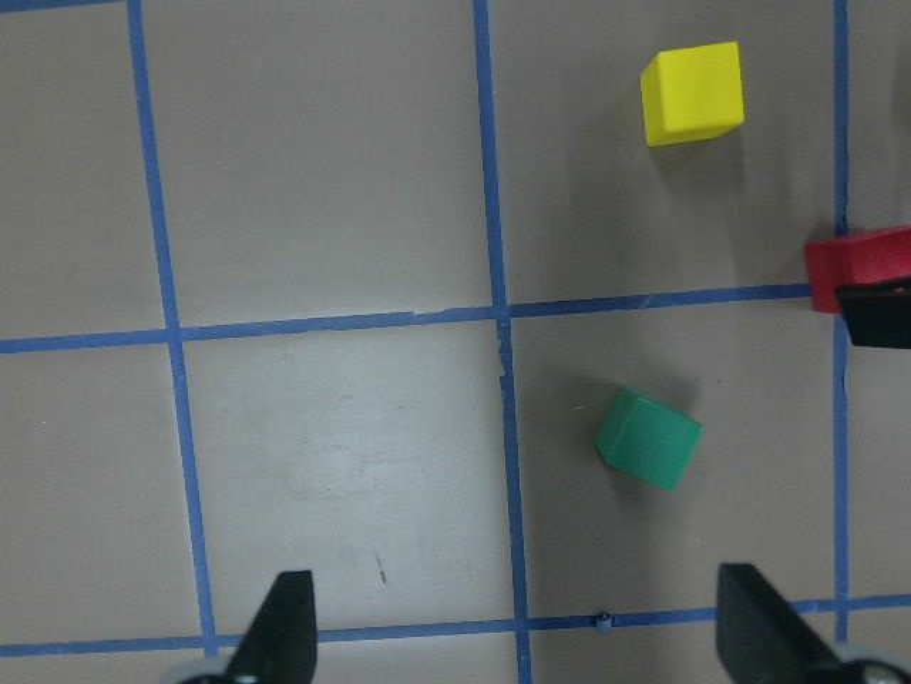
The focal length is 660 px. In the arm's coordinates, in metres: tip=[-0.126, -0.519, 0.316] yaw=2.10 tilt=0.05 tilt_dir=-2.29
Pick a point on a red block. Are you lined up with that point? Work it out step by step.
Red block: pixel (869, 257)
Going straight down, the gripper lands at: (486, 393)
Gap right in the picture ≈ 0.242 m
Gap up in the picture ≈ 0.090 m
Picture right, in the arm's axes = (cos(yaw), sin(yaw)) = (cos(2.10), sin(2.10)) = (-0.505, 0.863)
Picture up, in the arm's axes = (-sin(yaw), cos(yaw)) = (-0.863, -0.505)
Move = gap right × picture right + gap up × picture up = 0.242 × (-0.505, 0.863) + 0.090 × (-0.863, -0.505) = (-0.200, 0.163) m
Goal = tip + move = (-0.126, -0.519) + (-0.200, 0.163) = (-0.326, -0.356) m
Length of the move = √((-0.200)² + 0.163²) = 0.258 m
Lined up (within 0.02 m)? 0.258 ≥ 0.02, so no
